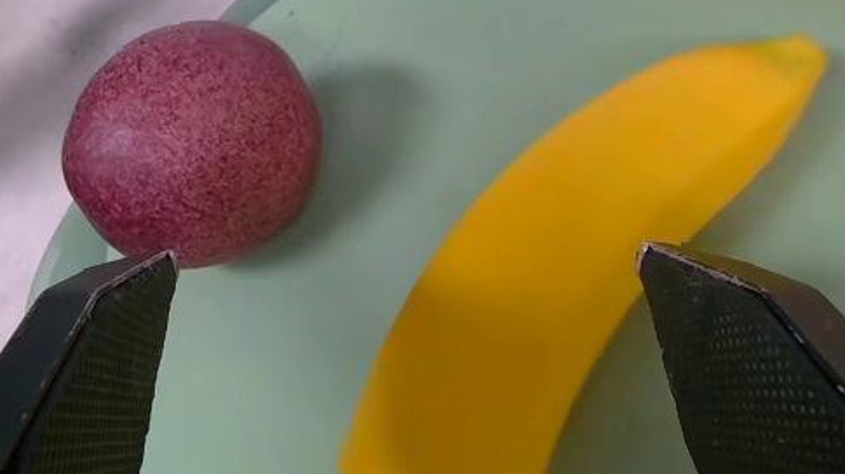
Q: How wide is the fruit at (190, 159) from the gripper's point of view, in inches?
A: 2.4 inches
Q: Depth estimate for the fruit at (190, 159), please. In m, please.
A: 0.156 metres
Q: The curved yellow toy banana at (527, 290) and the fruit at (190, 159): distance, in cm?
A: 7.9 centimetres
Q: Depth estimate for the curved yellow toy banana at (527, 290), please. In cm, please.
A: 12.5 centimetres
